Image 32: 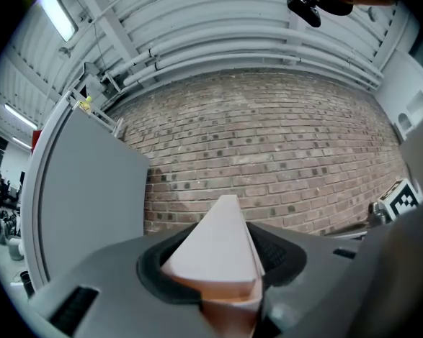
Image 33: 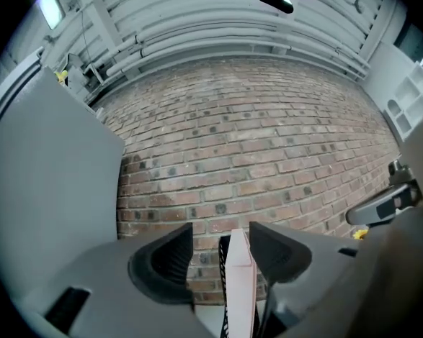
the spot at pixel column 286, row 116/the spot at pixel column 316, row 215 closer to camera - The spot at pixel column 316, row 215.
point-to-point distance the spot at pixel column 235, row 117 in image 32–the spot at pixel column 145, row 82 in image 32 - 54.3 inches.
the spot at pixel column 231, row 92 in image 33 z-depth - 22.4 inches.
